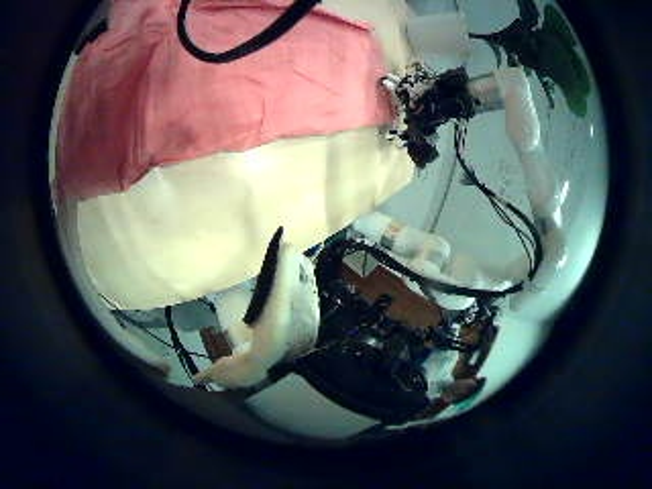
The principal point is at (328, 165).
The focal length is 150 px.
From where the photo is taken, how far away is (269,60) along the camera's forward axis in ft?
0.53

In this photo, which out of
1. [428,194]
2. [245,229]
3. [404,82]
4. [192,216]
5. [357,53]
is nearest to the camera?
[192,216]

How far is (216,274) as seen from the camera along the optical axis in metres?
0.20

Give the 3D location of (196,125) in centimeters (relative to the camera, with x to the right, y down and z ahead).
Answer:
(-13.7, -4.1, 12.6)

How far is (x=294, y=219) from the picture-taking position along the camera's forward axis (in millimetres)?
288

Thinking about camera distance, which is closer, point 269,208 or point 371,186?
point 269,208

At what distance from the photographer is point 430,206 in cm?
105.4

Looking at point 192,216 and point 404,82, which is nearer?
point 192,216

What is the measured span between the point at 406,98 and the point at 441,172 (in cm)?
90.6

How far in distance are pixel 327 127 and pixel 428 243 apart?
0.39 meters

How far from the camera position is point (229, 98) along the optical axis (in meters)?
0.14

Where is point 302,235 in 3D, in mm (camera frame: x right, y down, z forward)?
(-56, 153, 315)

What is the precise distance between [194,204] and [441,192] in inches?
51.66

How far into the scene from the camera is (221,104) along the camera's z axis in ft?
0.46

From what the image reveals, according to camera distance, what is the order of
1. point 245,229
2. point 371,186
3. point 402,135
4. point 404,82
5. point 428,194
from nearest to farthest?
point 245,229, point 404,82, point 402,135, point 371,186, point 428,194

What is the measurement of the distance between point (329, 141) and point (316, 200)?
0.12 metres

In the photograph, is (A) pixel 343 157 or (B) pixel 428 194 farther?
(B) pixel 428 194

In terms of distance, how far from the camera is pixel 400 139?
1.273 ft

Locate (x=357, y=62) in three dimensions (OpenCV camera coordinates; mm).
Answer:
(59, -208, 273)

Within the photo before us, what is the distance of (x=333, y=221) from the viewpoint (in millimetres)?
372

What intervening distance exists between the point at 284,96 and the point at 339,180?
216 mm

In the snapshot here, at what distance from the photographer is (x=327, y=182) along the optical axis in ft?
1.05

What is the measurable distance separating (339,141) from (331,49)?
17.3 cm
